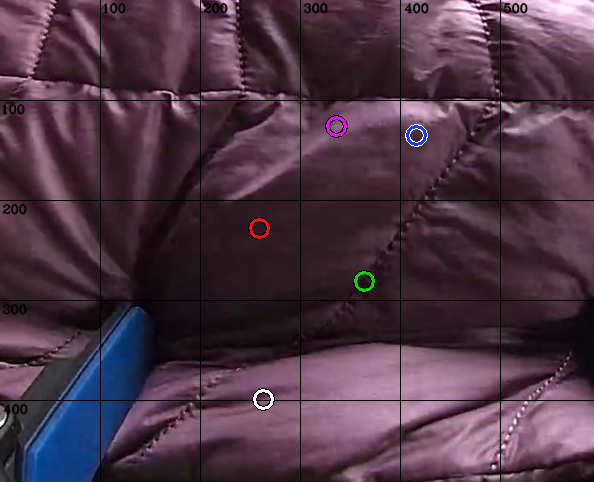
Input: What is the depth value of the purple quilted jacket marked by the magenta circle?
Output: 97 mm from the camera.
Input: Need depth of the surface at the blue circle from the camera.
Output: Around 94 mm.
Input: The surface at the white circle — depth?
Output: It's 96 mm away.
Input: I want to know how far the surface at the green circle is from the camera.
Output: Estimated at 100 mm.
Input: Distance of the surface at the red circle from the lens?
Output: 100 mm or so.
